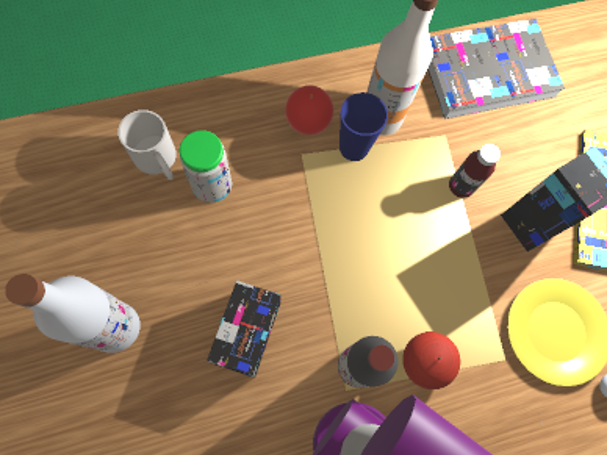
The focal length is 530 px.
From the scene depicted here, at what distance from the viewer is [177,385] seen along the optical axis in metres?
0.782

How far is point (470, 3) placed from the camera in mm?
1789

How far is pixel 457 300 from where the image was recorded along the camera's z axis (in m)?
0.839

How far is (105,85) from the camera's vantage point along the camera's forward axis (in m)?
1.629

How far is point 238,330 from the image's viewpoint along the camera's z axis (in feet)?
2.414

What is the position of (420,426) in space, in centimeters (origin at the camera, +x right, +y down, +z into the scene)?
(8.0, 13.6, 35.5)

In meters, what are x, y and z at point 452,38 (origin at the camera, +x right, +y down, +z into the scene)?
(0.270, -0.341, 0.957)

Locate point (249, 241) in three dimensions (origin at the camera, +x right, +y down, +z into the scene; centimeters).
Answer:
(-8.6, 2.3, 85.5)

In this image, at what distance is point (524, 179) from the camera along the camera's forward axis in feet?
2.991

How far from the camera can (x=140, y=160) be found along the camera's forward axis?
83.2 cm

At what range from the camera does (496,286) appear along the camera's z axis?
85.0cm

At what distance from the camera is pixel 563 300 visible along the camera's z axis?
2.763ft

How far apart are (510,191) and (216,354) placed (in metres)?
0.561
